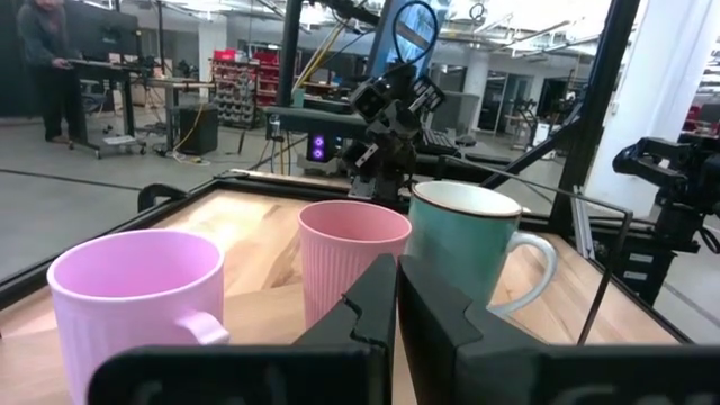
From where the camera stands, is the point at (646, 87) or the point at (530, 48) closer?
The point at (646, 87) is closer to the camera.

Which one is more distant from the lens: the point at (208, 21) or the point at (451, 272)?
The point at (208, 21) is deeper.

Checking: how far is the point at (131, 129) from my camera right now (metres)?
Around 4.41 m.

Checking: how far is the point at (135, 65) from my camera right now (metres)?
It's about 4.19 m away.

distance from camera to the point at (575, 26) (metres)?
Roughly 4.72 m from the viewpoint.

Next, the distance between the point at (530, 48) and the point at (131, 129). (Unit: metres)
The distance is about 5.26 m.

